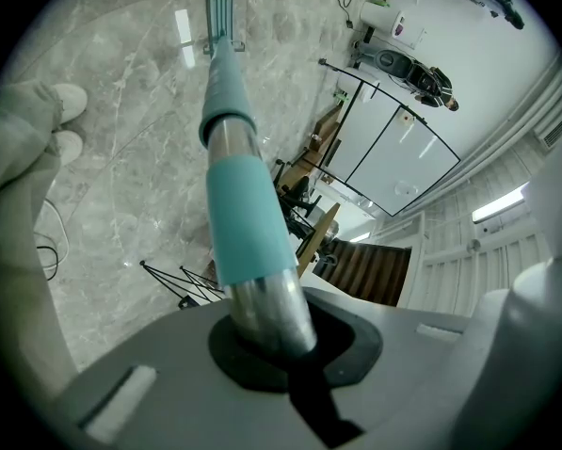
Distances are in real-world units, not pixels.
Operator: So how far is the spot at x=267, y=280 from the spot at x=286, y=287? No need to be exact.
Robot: 11 mm
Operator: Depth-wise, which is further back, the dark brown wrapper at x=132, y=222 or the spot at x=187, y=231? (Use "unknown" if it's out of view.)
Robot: unknown
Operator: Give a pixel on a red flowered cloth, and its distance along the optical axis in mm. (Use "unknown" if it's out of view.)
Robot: unknown
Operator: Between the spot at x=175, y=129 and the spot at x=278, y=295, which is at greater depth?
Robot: The spot at x=175, y=129
